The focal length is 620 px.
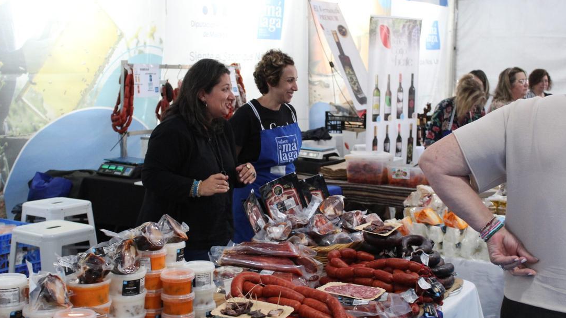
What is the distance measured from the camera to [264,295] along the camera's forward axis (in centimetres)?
213

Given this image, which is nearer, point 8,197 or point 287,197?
point 287,197

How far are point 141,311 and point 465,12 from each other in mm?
10006

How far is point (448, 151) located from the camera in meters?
1.79

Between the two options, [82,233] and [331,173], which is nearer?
[82,233]

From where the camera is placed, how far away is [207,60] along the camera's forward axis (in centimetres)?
323

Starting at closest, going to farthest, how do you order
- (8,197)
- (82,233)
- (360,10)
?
(82,233), (8,197), (360,10)

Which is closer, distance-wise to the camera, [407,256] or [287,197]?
[407,256]

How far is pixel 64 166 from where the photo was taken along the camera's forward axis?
19.0ft

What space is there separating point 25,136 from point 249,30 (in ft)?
10.7

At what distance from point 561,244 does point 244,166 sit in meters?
1.86

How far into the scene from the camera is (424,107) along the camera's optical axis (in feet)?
35.8

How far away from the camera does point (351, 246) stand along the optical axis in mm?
2858

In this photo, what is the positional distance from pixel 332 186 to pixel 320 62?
4.37m

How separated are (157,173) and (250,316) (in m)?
1.25

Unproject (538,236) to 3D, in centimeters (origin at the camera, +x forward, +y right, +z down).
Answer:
(175, 72, 22)

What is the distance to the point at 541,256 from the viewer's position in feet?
5.76

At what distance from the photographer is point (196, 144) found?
3.09 meters

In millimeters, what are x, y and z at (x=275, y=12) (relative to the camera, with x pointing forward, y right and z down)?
(8155, -97, -1931)

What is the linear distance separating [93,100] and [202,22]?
1717mm

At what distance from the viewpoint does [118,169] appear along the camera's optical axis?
557 centimetres

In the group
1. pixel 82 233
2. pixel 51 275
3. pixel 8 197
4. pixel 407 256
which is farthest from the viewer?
pixel 8 197

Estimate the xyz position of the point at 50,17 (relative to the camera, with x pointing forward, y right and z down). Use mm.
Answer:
(5522, -2090, -1273)
